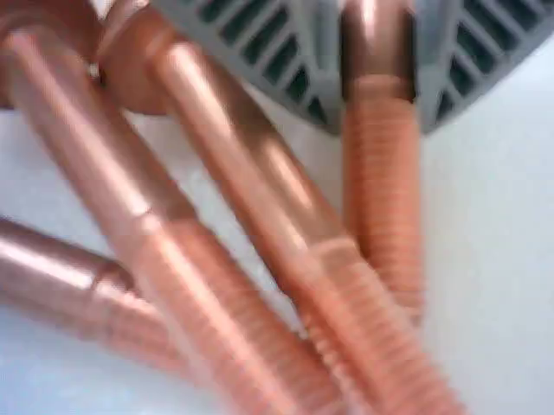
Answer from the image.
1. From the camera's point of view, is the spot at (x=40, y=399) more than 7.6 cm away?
yes
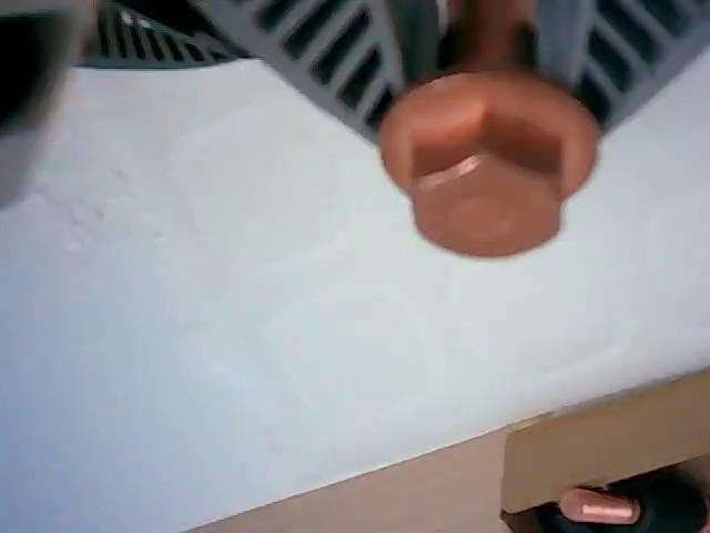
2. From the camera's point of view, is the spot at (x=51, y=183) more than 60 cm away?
no
